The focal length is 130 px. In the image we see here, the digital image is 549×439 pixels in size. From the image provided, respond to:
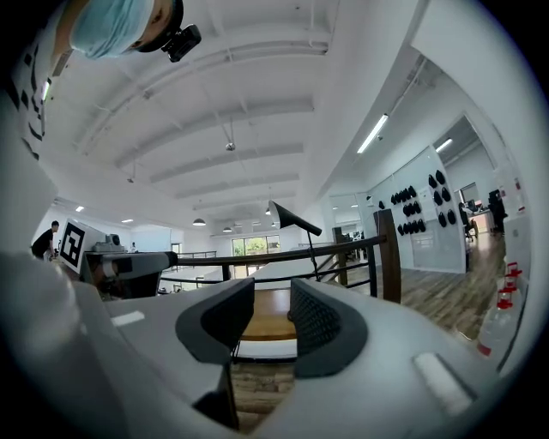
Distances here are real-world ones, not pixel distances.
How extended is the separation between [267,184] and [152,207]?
17.799 feet

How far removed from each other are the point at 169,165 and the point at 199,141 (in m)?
1.718

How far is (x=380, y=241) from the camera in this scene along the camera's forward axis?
121.3 cm

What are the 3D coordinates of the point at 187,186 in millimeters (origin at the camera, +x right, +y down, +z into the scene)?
(-3635, -1367, 5082)

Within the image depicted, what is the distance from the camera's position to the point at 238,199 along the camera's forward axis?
6357 millimetres

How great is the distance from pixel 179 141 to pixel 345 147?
159.62 inches

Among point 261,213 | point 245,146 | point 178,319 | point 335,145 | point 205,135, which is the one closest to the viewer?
point 178,319

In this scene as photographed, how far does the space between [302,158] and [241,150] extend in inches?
85.29

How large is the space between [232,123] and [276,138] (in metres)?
1.384

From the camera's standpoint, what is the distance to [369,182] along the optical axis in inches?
149.03

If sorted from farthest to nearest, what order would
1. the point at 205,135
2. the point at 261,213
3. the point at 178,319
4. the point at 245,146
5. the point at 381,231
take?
the point at 261,213 → the point at 245,146 → the point at 205,135 → the point at 381,231 → the point at 178,319

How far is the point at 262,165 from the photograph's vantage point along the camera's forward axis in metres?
4.612

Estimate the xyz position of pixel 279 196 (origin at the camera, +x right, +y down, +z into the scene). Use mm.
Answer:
(445, -1046, 6459)

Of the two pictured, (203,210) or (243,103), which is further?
(203,210)

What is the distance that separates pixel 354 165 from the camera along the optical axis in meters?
3.993

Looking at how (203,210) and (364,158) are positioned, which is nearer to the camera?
(364,158)

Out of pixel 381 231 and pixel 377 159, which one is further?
pixel 377 159

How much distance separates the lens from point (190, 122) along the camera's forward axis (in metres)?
2.448

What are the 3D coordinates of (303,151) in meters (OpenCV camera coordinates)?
(1.109, -2.235, 4.039)

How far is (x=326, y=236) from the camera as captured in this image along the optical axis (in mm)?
3933

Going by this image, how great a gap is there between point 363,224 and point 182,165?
6.676 meters

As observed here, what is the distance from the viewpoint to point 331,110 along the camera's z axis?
1823mm

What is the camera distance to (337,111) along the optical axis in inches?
65.10
